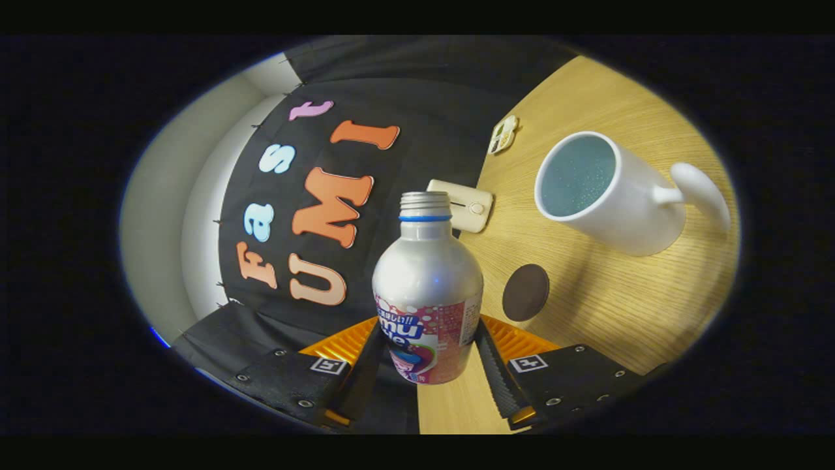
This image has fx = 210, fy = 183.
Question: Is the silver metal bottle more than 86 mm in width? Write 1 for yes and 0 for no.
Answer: 0

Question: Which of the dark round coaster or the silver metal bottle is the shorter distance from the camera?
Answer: The silver metal bottle.

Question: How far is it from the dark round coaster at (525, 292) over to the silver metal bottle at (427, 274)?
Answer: Approximately 236 mm.

